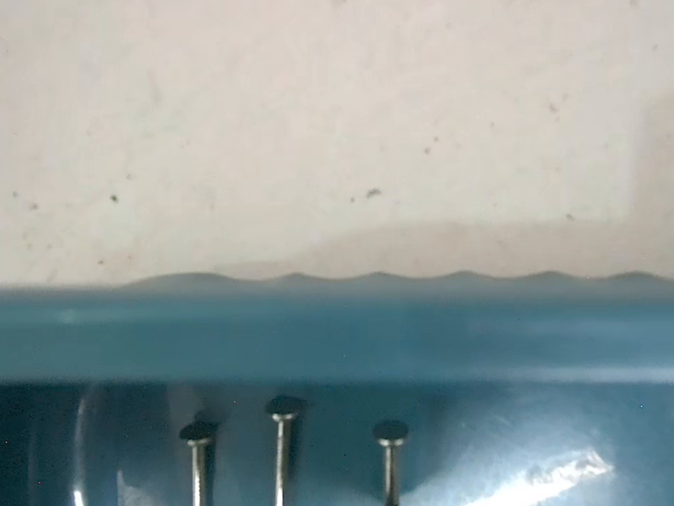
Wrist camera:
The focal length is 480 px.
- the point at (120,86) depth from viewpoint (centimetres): 10.0
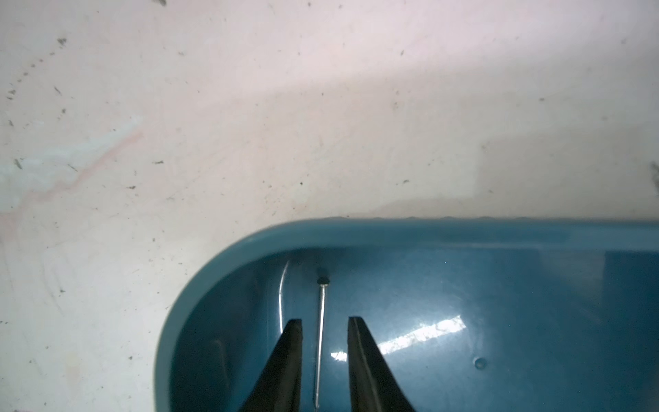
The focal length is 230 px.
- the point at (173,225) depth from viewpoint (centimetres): 13.1
